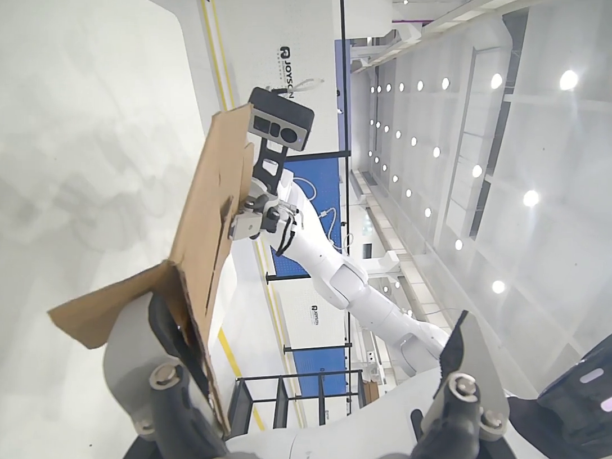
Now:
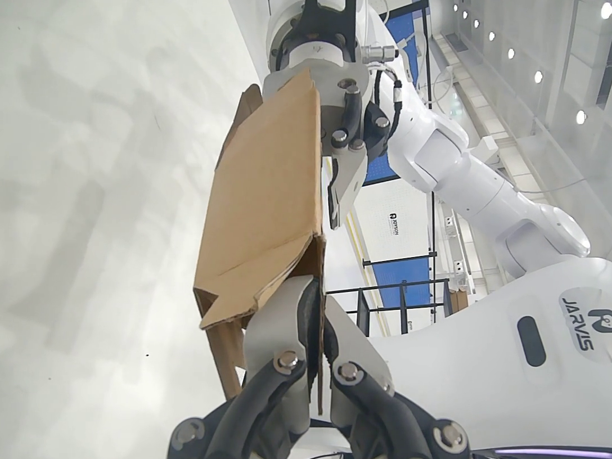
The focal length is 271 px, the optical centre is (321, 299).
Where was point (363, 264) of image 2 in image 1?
[284, 350]
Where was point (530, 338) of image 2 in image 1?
[419, 427]
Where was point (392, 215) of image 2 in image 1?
[314, 307]
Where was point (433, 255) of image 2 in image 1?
[348, 345]
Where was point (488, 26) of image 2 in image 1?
[393, 171]
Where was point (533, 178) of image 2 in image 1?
[426, 286]
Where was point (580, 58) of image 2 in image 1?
[457, 202]
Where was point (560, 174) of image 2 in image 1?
[445, 285]
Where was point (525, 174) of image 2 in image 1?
[420, 283]
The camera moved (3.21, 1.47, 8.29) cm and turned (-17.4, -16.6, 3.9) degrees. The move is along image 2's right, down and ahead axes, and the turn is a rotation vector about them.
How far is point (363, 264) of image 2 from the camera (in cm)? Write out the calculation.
Match in image 1: (284, 350)
Lens distortion: small
Without the rotation = (284, 350) rotated by (17.4, 16.6, -3.9) degrees = (364, 266)
Disparity in y = 266 − 264 = 2 px, too small to triangulate
Estimated depth ≈ 390.6 cm
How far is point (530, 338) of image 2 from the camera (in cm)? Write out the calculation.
Match in image 1: (419, 427)
Lens distortion: too large to triangulate
Estimated depth ≈ 33.8 cm
